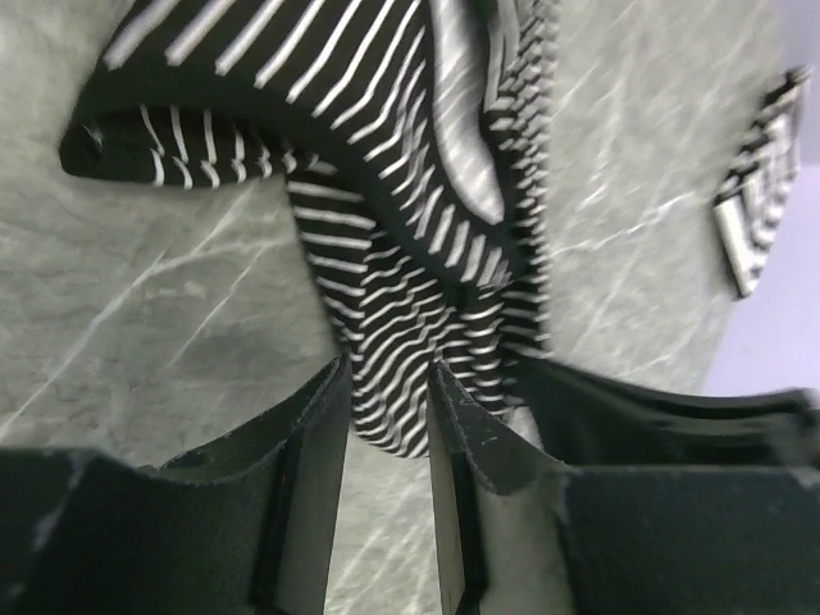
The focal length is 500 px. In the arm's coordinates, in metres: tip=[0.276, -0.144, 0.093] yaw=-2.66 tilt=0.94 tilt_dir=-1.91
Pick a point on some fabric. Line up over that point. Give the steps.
Fabric: at (209, 95)
Going straight down, the gripper lands at: (252, 309)
Error right in the image ≈ -0.029 m
Error up in the image ≈ 0.077 m
Image right, in the arm's axes = (cos(yaw), sin(yaw)) = (cos(-2.66), sin(-2.66)) = (-0.886, -0.463)
Image up, in the arm's axes = (-sin(yaw), cos(yaw)) = (0.463, -0.886)
Move = error right * image right + error up * image up = -0.029 * (-0.886, -0.463) + 0.077 * (0.463, -0.886) = (0.061, -0.055) m
Target = tip + move = (0.276, -0.144) + (0.061, -0.055) = (0.337, -0.199) m
Distance to move = sqrt(0.061^2 + (-0.055)^2) = 0.082 m
Lined up before the move (within 0.02 m)? 0.082 >= 0.02, so no
